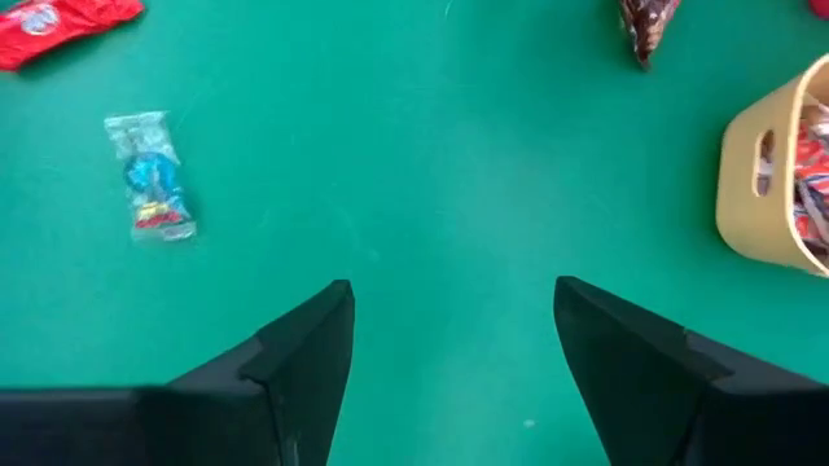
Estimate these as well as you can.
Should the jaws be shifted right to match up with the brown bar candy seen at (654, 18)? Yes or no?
Yes
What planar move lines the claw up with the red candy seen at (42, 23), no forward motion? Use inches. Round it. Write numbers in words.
Left by eight inches / up by three inches
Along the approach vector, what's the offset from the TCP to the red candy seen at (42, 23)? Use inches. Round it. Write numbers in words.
Six inches
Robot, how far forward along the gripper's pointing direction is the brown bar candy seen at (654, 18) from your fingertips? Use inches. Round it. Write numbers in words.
Six inches
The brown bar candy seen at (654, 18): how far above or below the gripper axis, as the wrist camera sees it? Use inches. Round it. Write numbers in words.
Up by three inches
